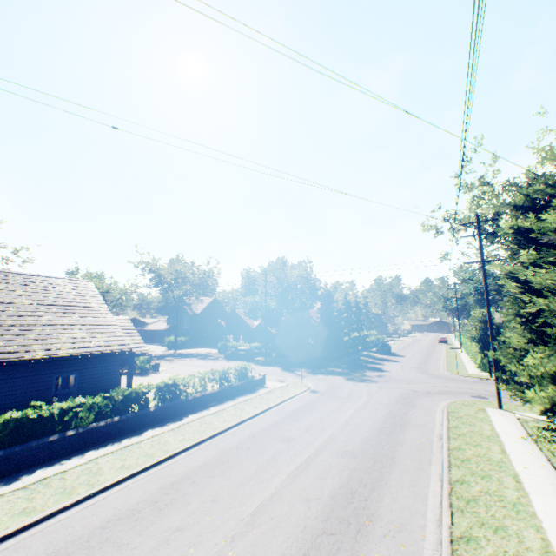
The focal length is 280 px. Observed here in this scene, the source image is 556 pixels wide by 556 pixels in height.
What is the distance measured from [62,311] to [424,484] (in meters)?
18.3

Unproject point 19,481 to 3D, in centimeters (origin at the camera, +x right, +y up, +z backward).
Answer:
(-804, -634, -865)

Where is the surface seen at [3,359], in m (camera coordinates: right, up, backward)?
(-11.15, -3.30, -11.30)

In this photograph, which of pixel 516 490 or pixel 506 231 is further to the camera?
pixel 506 231

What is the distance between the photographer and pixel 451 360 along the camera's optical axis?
118 ft

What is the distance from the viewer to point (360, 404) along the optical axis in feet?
56.3

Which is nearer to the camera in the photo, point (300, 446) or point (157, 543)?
point (157, 543)

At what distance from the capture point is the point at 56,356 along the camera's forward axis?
12812 millimetres

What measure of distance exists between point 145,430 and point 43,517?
5743 mm

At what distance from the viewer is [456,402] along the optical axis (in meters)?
17.2

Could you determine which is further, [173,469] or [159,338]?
[159,338]

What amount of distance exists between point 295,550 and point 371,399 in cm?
1358

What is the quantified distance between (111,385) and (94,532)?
948 centimetres

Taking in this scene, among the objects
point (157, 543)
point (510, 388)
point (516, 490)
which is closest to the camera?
point (157, 543)

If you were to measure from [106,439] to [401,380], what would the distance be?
21.9 m

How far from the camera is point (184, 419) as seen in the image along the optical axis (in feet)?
46.8

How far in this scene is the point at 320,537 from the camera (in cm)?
652

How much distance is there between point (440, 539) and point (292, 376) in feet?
65.8

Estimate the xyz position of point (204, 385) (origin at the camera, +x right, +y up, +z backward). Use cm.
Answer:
(-458, -670, -1736)

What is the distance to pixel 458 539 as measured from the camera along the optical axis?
6.34 m

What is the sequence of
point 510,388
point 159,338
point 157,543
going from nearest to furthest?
point 157,543 < point 510,388 < point 159,338

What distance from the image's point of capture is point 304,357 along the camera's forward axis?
3750 cm

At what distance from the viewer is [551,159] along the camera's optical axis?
9.17 m
